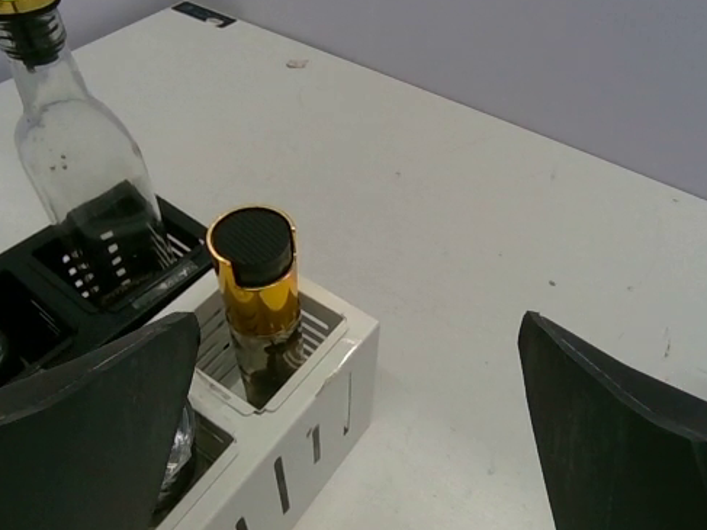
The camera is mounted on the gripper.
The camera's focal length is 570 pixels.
depth from camera for the point at (x=269, y=195) Answer: 60.0 cm
depth check: the point at (x=89, y=167) beyond the point at (x=2, y=402)? (Y/N) Answer: Y
Looking at this photo, what's the depth of the point at (x=566, y=128)? Answer: 66.0 cm
which is nearer, the point at (x=439, y=323) or the point at (x=164, y=2) Answer: the point at (x=439, y=323)
Please report the distance between the lens and the point at (x=505, y=339). Answer: 48.0 cm
how far is the point at (x=164, y=2) from the point at (x=505, y=339) in real life Answer: 78.7 cm
